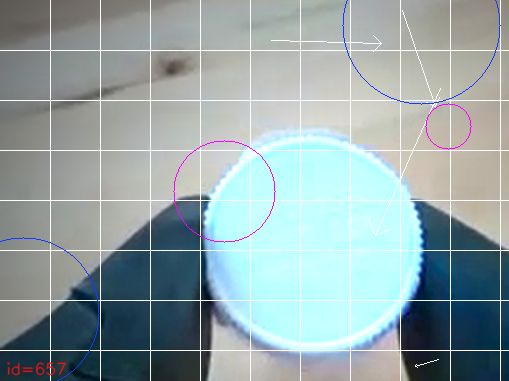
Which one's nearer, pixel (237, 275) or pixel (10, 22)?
pixel (237, 275)
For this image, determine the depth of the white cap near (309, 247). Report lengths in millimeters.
95
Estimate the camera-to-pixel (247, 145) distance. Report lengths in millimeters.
169
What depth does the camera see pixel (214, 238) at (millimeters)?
96
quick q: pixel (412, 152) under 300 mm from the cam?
yes
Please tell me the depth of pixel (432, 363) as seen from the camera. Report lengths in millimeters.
91
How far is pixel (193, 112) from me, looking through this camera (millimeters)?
172
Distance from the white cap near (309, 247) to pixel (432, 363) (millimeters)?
19
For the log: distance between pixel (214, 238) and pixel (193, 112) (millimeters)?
80
